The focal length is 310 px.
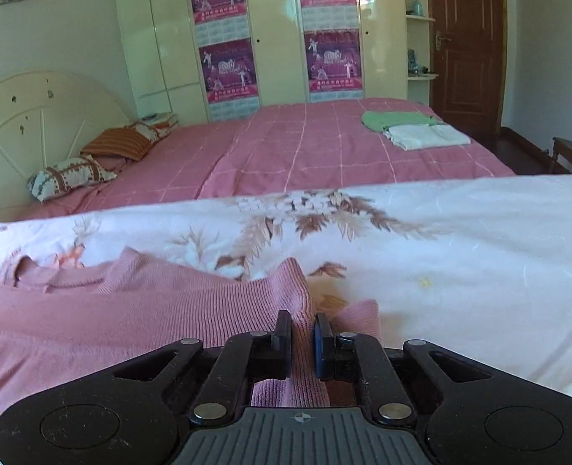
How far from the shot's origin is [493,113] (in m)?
2.393

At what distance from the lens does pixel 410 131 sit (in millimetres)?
1063

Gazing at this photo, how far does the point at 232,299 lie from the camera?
0.164 metres

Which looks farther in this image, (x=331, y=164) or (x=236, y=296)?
(x=331, y=164)

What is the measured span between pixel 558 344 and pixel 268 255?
19.9 cm

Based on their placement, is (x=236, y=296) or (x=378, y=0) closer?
(x=236, y=296)

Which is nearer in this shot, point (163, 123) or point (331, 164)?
point (331, 164)

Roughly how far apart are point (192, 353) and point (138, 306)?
0.130 metres

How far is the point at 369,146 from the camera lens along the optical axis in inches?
39.82

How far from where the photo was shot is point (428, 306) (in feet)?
0.525

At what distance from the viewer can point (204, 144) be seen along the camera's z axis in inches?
56.38

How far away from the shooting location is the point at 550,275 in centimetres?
15.6

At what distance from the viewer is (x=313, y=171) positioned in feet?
2.954

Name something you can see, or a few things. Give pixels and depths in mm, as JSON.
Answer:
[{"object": "cream wardrobe doors", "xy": [278, 37], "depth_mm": 1869}, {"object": "brown wooden door", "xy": [468, 37], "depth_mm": 2022}]

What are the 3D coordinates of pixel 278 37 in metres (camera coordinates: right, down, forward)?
(-0.068, -1.336, 1.873)

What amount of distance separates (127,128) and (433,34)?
241.8cm

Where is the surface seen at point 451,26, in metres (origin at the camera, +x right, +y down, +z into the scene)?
(1.372, -1.782, 1.995)

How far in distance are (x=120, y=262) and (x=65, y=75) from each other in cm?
179.6
